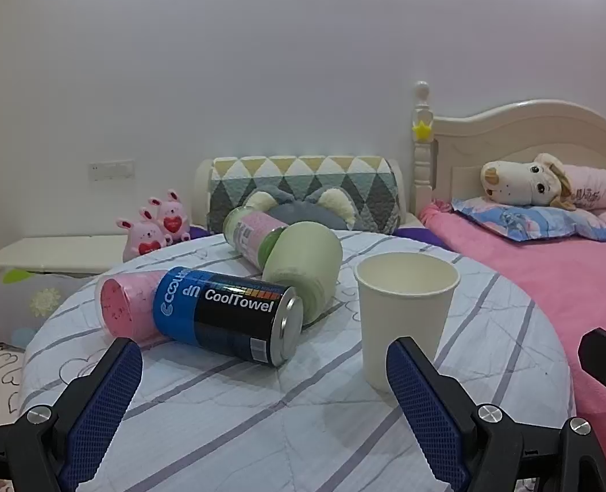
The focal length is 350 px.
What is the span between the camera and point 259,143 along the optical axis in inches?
51.88

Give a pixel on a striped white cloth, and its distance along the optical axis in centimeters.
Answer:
[270, 448], 18.2 centimeters

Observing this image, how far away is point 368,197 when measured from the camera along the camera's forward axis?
3.880 ft

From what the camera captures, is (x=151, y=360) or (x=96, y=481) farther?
(x=151, y=360)

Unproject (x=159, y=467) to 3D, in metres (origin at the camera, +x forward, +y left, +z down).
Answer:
(0.158, 0.076, 0.125)

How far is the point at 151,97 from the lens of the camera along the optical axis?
124.9cm

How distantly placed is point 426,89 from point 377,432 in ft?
4.323

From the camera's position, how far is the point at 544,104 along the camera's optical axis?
47.60 inches

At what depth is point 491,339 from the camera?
280 millimetres

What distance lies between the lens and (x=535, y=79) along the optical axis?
3.956 feet

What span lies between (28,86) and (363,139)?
158.2 cm

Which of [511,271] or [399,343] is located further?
[511,271]

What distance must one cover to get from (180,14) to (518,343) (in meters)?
1.490

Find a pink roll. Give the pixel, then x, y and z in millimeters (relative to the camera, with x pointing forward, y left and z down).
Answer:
[123, 307], at (255, 142, 50)

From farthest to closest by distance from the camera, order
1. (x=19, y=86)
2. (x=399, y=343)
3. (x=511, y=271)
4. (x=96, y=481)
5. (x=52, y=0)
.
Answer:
(x=19, y=86)
(x=52, y=0)
(x=511, y=271)
(x=96, y=481)
(x=399, y=343)

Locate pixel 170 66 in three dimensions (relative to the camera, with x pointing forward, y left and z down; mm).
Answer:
(1209, 508, -721)

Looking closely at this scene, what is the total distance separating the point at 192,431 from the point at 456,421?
0.564 ft

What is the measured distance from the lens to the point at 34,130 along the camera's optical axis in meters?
1.268

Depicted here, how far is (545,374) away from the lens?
8.89 inches

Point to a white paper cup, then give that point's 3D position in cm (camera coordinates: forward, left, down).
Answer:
(405,313), at (20.2, -6.1, 3.9)

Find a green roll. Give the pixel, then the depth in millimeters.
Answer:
(304, 270), 308 millimeters
